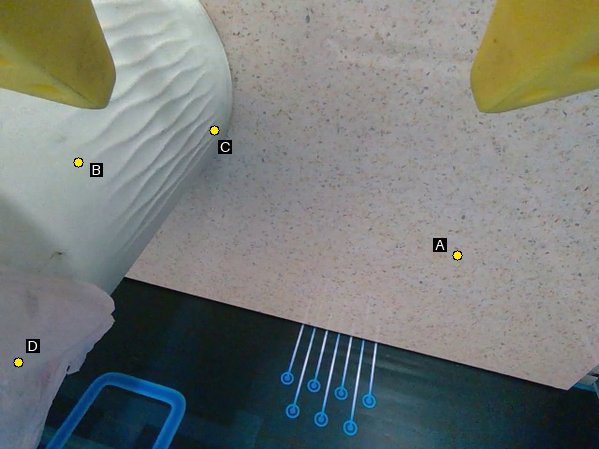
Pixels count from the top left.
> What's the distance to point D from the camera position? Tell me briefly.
Looks like 13.3 centimeters.
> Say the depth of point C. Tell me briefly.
Roughly 31.9 centimeters.
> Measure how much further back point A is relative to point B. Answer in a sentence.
It's 22.1 centimeters deeper.
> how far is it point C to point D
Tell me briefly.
Estimated: 23.0 centimeters.
